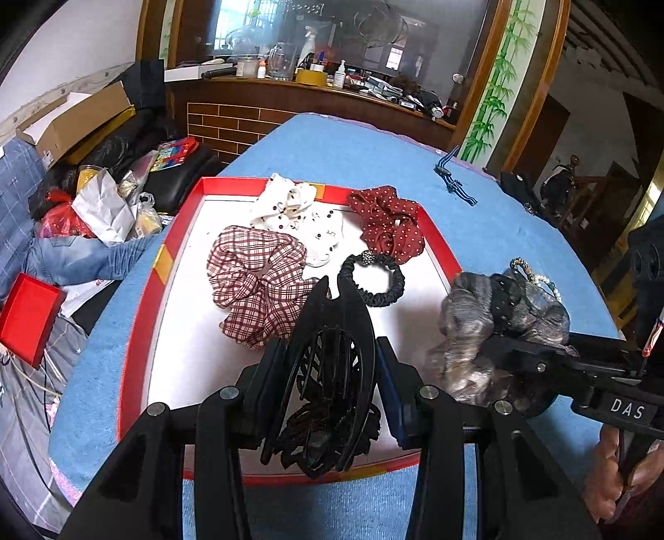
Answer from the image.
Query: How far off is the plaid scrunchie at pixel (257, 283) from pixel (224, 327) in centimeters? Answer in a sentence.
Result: Pixel (224, 327) and the plaid scrunchie at pixel (257, 283) are 3.5 centimetres apart.
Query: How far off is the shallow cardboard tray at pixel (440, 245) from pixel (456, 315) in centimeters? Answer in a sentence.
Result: Pixel (456, 315) and the shallow cardboard tray at pixel (440, 245) are 16.5 centimetres apart.
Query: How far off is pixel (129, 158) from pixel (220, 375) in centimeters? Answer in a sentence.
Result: Pixel (220, 375) and pixel (129, 158) are 90.5 centimetres apart.
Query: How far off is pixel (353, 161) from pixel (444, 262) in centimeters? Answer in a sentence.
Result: Pixel (444, 262) and pixel (353, 161) are 27.2 centimetres apart.
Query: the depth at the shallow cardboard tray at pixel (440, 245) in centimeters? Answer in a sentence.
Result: From the viewpoint of this photo, the shallow cardboard tray at pixel (440, 245) is 26.1 centimetres away.
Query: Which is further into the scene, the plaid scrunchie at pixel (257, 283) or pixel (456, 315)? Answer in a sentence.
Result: Between the plaid scrunchie at pixel (257, 283) and pixel (456, 315), the object deeper in the scene is the plaid scrunchie at pixel (257, 283).
